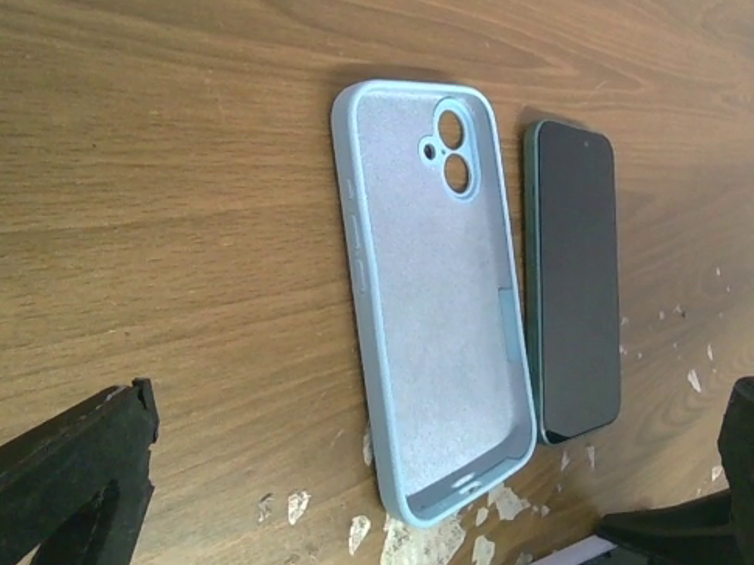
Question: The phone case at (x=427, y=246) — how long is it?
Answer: 15.0 centimetres.

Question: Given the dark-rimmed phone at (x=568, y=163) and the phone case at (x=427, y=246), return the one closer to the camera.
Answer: The phone case.

